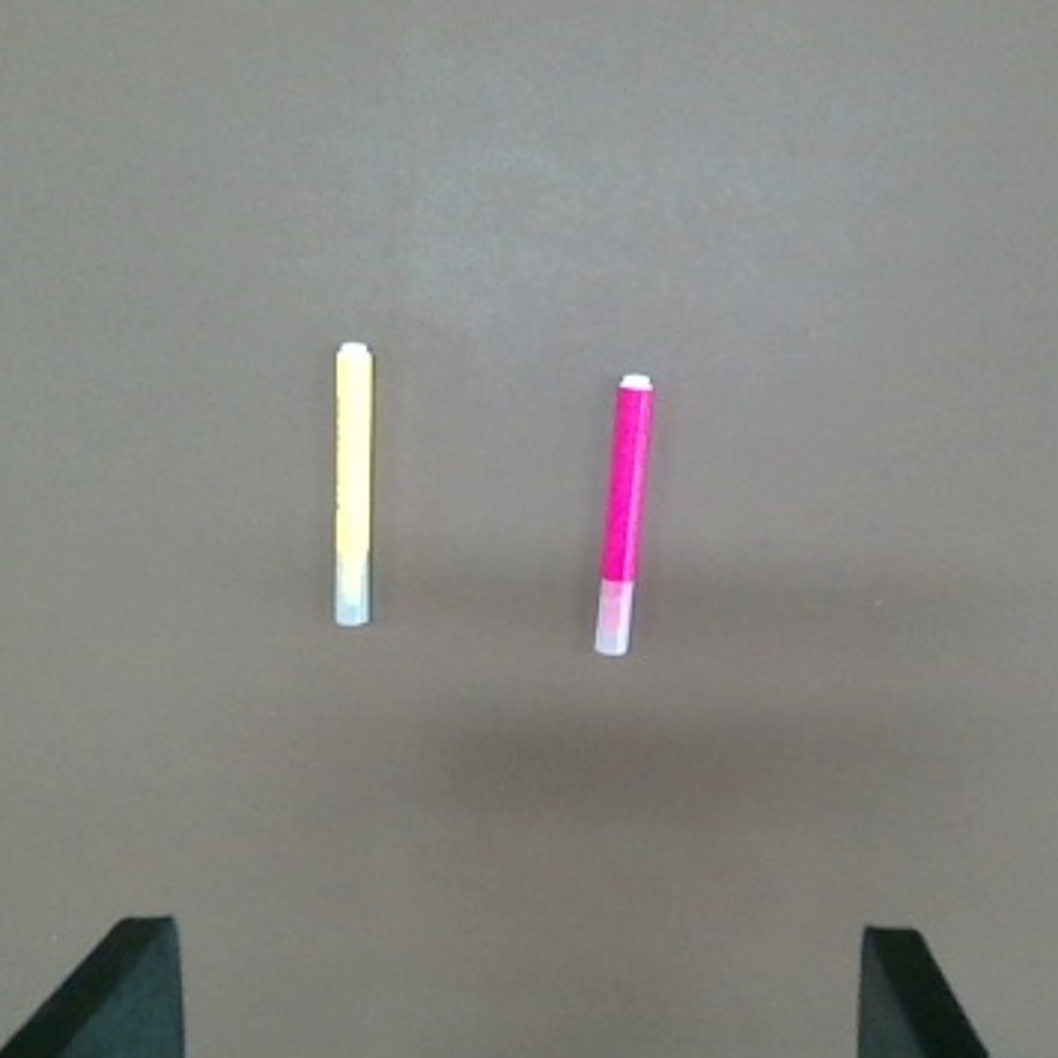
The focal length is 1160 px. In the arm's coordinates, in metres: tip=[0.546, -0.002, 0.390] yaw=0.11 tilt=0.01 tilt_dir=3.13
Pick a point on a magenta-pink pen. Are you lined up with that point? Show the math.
Magenta-pink pen: pixel (636, 391)
Going straight down, the gripper lands at: (582, 559)
Gap right in the picture ≈ 0.026 m
Gap up in the picture ≈ 0.080 m
Picture right, in the arm's axes = (cos(yaw), sin(yaw)) = (cos(0.11), sin(0.11)) = (0.994, 0.110)
Picture up, in the arm's axes = (-sin(yaw), cos(yaw)) = (-0.110, 0.994)
Move = gap right × picture right + gap up × picture up = 0.026 × (0.994, 0.110) + 0.080 × (-0.110, 0.994) = (0.017, 0.082) m
New position = tip + move = (0.546, -0.002) + (0.017, 0.082) = (0.563, 0.080) m
Length of the move = √(0.017² + 0.082²) = 0.084 m
Lined up (within 0.02 m)? 0.084 ≥ 0.02, so no
